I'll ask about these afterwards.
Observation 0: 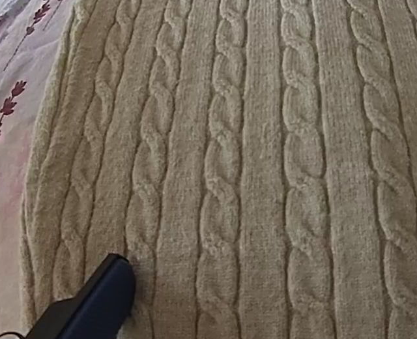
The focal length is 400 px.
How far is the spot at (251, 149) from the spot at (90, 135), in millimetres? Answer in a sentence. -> It comes to 60 millimeters.
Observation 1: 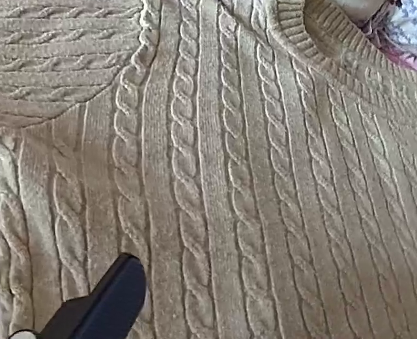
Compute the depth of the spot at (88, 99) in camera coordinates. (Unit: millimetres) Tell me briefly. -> Approximately 200 millimeters.
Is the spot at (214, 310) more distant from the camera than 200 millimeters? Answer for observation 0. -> no
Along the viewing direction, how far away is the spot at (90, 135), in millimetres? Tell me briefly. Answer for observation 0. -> About 143 millimeters.
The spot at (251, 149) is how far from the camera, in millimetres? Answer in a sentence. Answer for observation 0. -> The spot at (251, 149) sits about 128 millimeters away.
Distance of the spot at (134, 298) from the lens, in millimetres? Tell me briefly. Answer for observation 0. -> Around 115 millimeters.
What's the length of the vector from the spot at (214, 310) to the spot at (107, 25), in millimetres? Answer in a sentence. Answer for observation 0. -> I'd say 128 millimeters.
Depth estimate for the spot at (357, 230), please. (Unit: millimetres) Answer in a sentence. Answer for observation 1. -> The spot at (357, 230) sits about 214 millimeters away.
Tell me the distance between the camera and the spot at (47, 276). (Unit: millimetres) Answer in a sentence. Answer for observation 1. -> The camera is 145 millimeters from the spot at (47, 276).
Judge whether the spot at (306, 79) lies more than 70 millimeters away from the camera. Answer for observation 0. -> yes
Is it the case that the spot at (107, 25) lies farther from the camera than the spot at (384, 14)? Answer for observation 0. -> yes
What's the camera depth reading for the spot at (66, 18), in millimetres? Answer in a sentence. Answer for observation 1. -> Its depth is about 230 millimeters.
